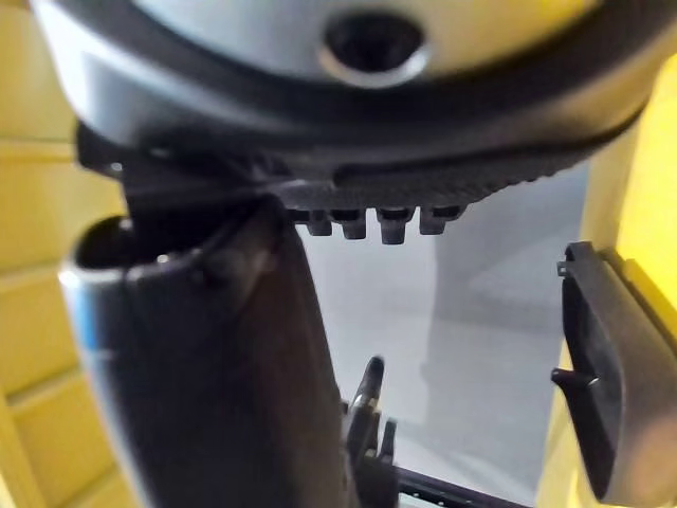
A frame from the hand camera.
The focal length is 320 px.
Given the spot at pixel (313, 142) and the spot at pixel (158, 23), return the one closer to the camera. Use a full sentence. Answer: Of the spot at pixel (313, 142) and the spot at pixel (158, 23), the shallower in depth is the spot at pixel (158, 23).
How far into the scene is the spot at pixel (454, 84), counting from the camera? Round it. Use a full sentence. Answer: The photo places the spot at pixel (454, 84) at a depth of 9 centimetres.
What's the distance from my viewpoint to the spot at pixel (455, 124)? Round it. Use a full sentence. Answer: In this image, the depth of the spot at pixel (455, 124) is roughly 9 centimetres.
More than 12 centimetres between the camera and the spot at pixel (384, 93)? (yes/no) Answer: No
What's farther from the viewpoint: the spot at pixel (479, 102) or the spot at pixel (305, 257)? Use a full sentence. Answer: Comparing the spot at pixel (479, 102) with the spot at pixel (305, 257), the object at greater depth is the spot at pixel (479, 102).
